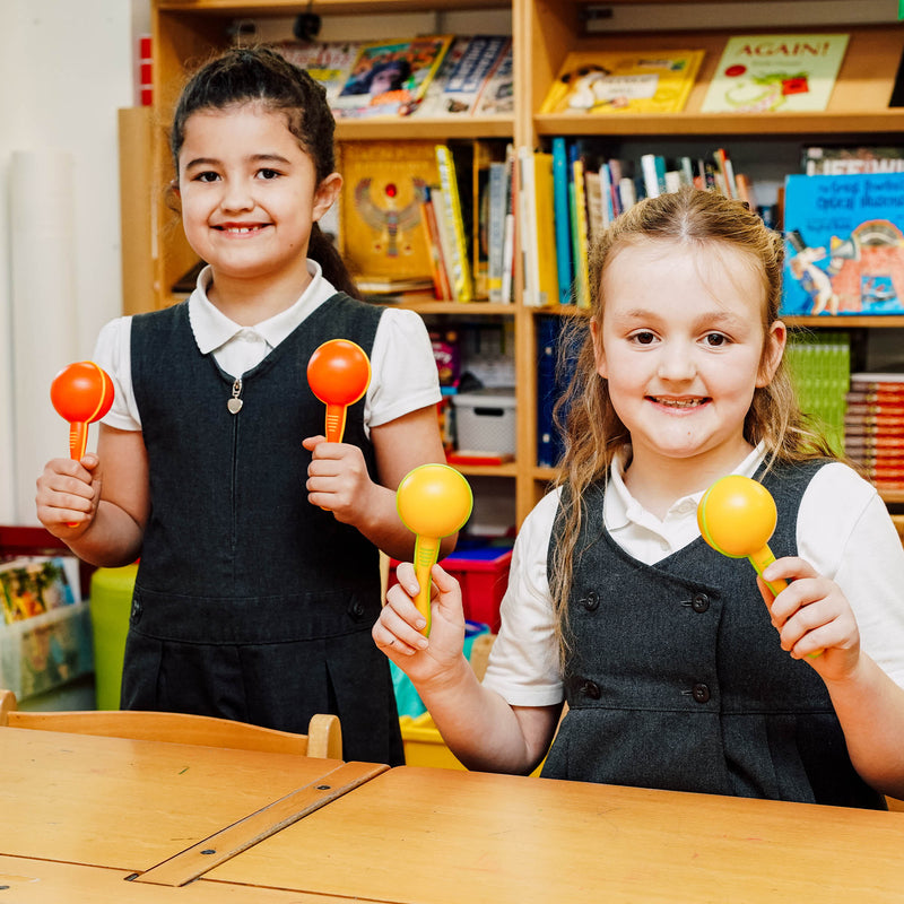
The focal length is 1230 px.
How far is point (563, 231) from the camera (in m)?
2.83
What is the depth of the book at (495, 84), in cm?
296.5
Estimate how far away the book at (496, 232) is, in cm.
294.9
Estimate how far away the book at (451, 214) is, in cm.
295.9
